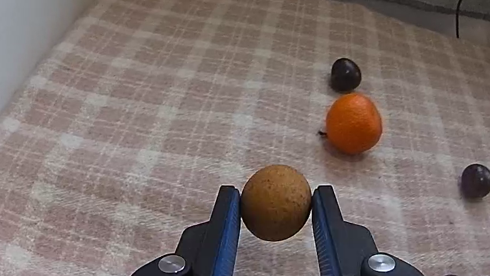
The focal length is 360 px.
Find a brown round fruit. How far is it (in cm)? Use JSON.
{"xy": [275, 196], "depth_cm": 11.1}
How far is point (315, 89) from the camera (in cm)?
26.4
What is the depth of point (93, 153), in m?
0.183
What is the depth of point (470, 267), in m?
0.172
